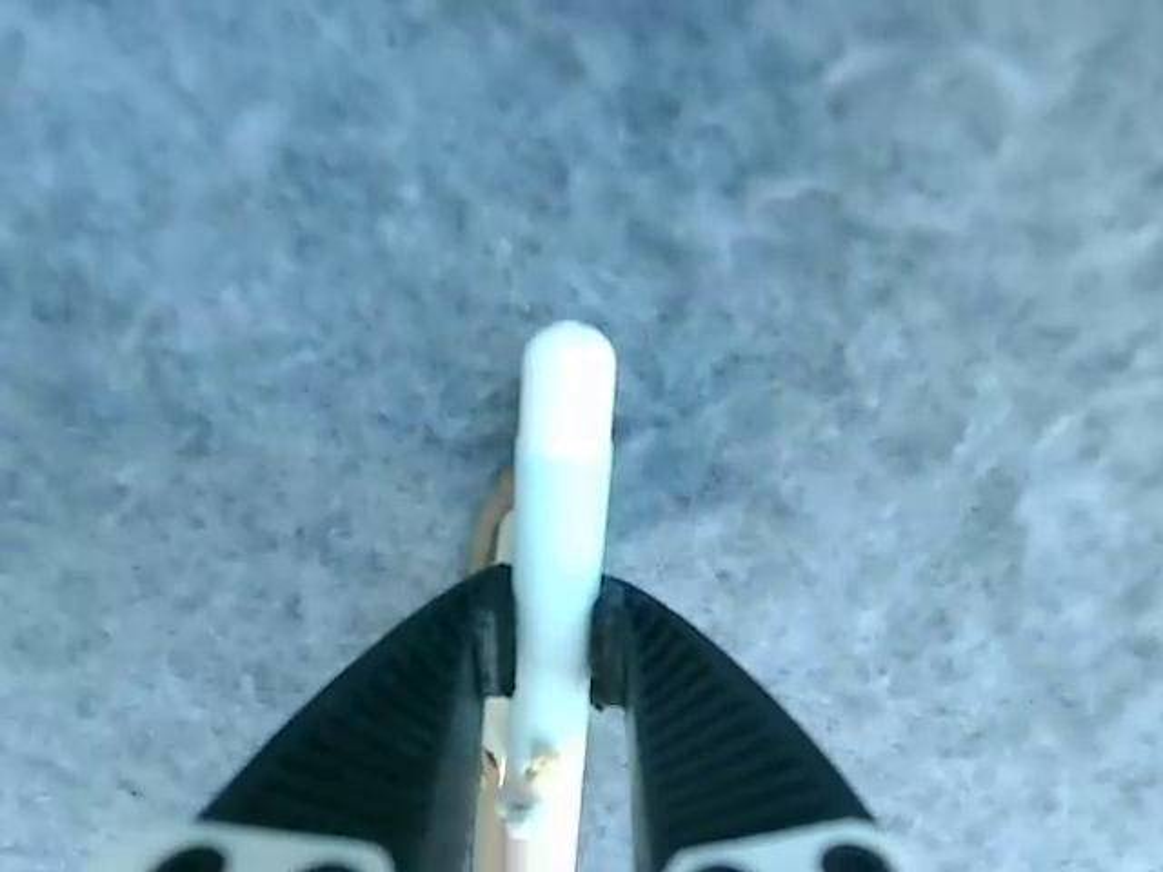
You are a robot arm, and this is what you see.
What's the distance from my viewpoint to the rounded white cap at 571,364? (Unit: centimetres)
Roughly 10.4 cm
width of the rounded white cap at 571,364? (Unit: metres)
Roughly 0.012 m
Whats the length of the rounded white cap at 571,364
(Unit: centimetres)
Roughly 1.7 cm
